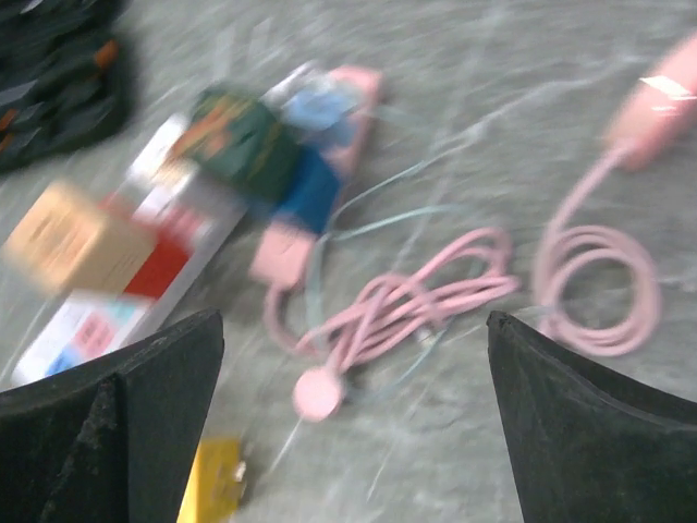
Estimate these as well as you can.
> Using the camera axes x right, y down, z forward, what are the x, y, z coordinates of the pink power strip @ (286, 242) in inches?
(-2.8, -0.6, 15.5)
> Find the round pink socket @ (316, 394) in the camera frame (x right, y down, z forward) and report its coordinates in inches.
(-1.6, 4.0, 13.8)
